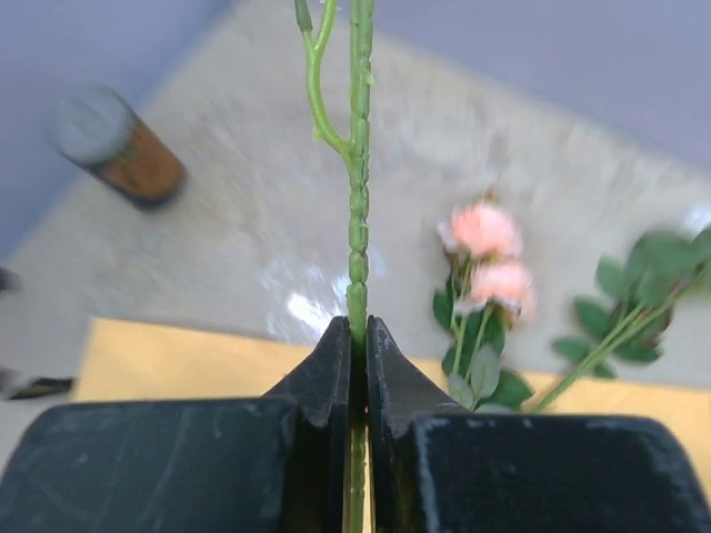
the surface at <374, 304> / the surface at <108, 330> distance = 10 inches.
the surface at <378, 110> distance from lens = 19 inches.
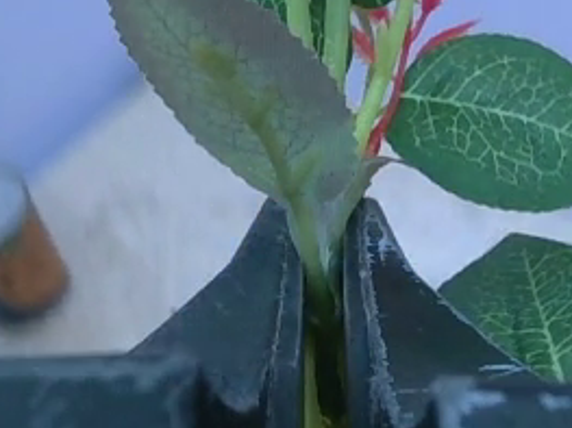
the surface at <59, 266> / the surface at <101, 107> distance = 9 inches.
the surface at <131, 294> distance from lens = 28 inches.
